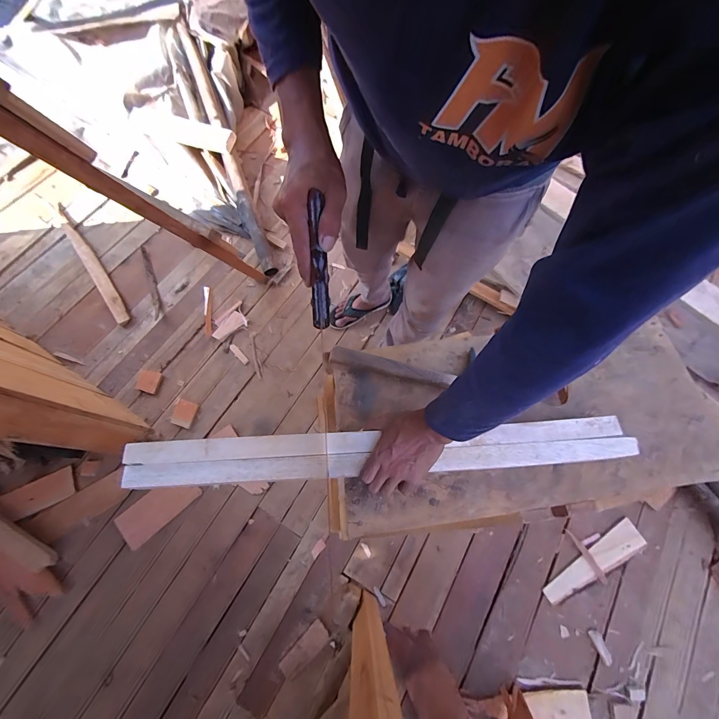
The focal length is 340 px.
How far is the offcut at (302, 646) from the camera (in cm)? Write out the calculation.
Edges: (326, 628), (283, 674)
Actual size across the view ≈ 17.4 cm
Size in the image = √((326 − 283)² + (674 − 628)²) = 63 px
Depth = focal length × actual size ÷ size in the image = 340 × 17.4 ÷ 63 = 93.9 cm
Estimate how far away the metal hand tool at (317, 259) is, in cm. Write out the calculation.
Edges: (316, 189), (322, 330)
Actual size across the view ≈ 15.0 cm
Size in the image = √((322 − 316)² + (330 − 189)²) = 141 px
Depth = focal length × actual size ÷ size in the image = 340 × 15.0 ÷ 141 = 36.2 cm
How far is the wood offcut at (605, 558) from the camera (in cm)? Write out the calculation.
Edges: (548, 601), (637, 530)
Actual size across the view ≈ 34.9 cm
Size in the image = √((637 − 548)² + (601 − 530)²) = 114 px
Depth = focal length × actual size ÷ size in the image = 340 × 34.9 ÷ 114 = 104.1 cm
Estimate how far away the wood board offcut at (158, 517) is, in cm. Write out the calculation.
Edges: (127, 545), (198, 487)
Actual size across the view ≈ 28.5 cm
Size in the image = √((198 − 127)² + (545 − 487)²) = 92 px
Depth = focal length × actual size ÷ size in the image = 340 × 28.5 ÷ 92 = 105.3 cm
